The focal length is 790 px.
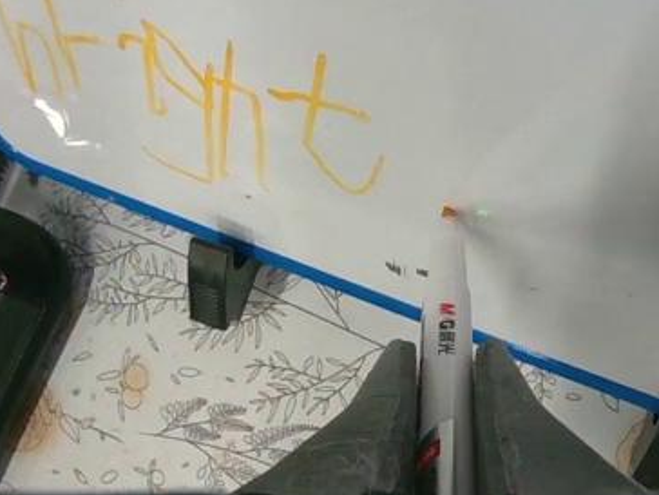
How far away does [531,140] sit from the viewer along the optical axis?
0.162 metres

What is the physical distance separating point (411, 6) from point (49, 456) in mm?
231

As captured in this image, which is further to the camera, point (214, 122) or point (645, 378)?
point (214, 122)

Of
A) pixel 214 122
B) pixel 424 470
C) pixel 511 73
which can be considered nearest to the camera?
pixel 424 470

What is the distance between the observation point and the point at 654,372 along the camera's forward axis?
0.193 meters

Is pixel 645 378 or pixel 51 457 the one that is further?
pixel 51 457

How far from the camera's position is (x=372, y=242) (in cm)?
21.8

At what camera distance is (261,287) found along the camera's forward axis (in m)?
0.280

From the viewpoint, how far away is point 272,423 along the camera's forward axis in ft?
0.902

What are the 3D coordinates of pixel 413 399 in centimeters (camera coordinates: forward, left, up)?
(11.8, -1.3, -2.3)

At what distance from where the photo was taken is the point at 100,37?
218 millimetres

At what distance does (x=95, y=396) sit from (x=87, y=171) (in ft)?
0.283

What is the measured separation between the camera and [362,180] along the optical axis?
20.1 cm

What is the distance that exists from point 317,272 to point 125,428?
0.345ft

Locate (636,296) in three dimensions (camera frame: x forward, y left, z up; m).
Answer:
(0.176, -0.072, -0.011)

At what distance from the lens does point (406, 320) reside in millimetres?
257

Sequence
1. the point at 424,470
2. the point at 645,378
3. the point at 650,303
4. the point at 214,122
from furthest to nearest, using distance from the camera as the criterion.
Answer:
the point at 214,122 → the point at 645,378 → the point at 650,303 → the point at 424,470

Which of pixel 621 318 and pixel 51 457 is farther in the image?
pixel 51 457

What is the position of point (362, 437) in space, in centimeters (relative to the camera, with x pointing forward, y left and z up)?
(9.7, -0.4, -2.3)

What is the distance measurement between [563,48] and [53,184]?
232 millimetres

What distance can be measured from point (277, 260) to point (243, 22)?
0.086 m

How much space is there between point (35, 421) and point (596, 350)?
216 mm

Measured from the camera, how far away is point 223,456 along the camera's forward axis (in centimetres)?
28.1
